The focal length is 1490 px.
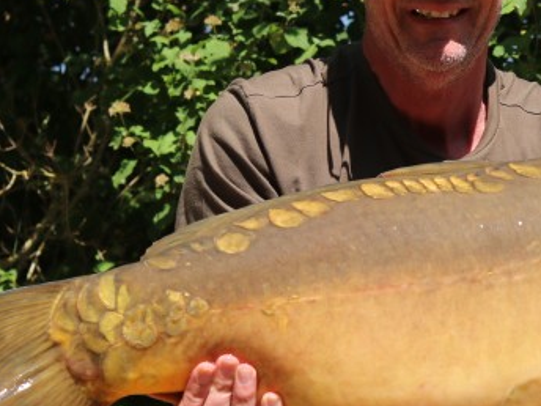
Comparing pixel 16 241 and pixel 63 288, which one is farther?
pixel 16 241

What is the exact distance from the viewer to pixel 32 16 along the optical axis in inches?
243

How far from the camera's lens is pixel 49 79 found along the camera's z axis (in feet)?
19.9

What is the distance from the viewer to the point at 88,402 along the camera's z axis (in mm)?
2255

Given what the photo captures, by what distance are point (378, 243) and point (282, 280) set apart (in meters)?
0.16

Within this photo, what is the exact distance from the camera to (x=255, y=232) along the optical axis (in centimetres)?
229

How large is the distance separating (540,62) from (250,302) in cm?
290

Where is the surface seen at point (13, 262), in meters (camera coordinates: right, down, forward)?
(-0.97, 0.22, 5.80)

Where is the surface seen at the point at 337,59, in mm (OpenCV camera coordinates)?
(128, -276, 2860)

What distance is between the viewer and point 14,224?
6.20 meters

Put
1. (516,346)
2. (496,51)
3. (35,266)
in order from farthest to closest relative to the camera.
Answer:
(35,266) > (496,51) > (516,346)

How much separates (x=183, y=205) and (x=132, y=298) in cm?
59

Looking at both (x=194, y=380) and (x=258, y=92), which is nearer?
(x=194, y=380)

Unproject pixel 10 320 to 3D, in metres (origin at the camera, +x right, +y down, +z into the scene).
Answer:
(-0.38, 0.17, 2.25)

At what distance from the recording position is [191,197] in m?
2.79

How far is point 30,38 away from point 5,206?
27.0 inches

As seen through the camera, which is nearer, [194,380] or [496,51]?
[194,380]

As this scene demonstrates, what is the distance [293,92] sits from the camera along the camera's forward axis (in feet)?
9.15

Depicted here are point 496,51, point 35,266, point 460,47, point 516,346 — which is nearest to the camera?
point 516,346

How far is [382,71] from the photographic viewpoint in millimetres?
2755

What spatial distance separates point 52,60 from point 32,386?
403cm

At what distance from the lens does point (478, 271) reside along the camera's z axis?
2239 millimetres

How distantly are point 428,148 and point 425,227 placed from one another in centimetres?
50
